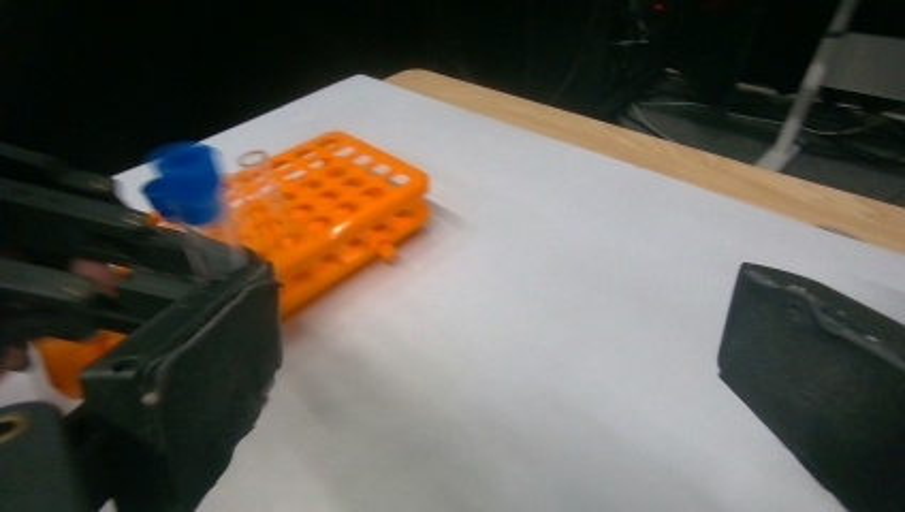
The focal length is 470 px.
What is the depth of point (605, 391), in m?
0.250
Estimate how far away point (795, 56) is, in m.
1.681
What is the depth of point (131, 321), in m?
0.139
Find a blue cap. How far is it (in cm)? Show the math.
Pixel: (184, 193)
Edge pixels: (182, 144), (182, 220)
Apparent span = 220 - 144 = 76 px
True span ≈ 2.2 cm
Distance = focal length × true span / apparent span = 470 × 2.2 / 76 = 13.6 cm
